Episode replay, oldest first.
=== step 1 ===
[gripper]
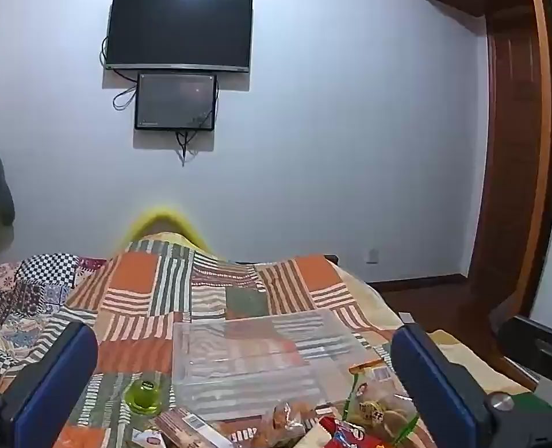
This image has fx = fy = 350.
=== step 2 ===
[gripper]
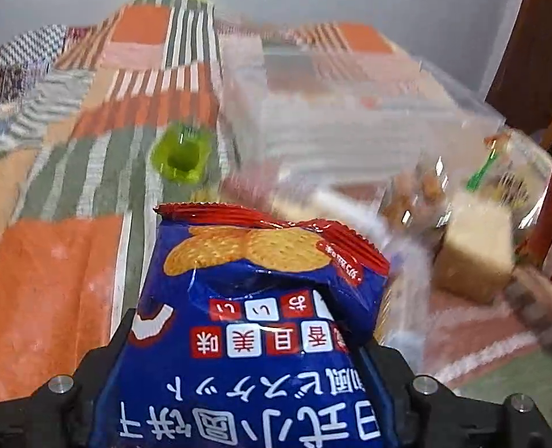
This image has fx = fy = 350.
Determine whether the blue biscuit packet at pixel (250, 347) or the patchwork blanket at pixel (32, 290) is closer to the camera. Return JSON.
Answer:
{"result": "blue biscuit packet"}
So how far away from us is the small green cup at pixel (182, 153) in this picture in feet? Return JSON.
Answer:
{"result_ft": 0.9}
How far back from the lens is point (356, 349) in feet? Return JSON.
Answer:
{"result_ft": 0.3}
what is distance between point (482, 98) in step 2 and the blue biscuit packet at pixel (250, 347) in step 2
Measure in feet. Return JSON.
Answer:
{"result_ft": 8.9}
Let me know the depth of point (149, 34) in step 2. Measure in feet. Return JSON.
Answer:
{"result_ft": 2.1}
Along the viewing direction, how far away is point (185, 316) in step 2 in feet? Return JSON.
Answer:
{"result_ft": 0.3}
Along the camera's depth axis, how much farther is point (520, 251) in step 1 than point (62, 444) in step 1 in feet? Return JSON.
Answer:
{"result_ft": 5.1}
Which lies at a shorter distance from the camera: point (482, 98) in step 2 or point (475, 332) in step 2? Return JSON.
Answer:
{"result": "point (475, 332) in step 2"}
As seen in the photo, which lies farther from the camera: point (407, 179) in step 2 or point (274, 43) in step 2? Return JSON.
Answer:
{"result": "point (274, 43) in step 2"}
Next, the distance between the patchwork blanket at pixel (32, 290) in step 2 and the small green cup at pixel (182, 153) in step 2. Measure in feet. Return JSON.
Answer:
{"result_ft": 0.5}
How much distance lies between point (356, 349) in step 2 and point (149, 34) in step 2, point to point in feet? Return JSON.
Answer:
{"result_ft": 2.4}
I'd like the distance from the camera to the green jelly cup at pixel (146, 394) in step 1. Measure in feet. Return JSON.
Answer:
{"result_ft": 1.3}
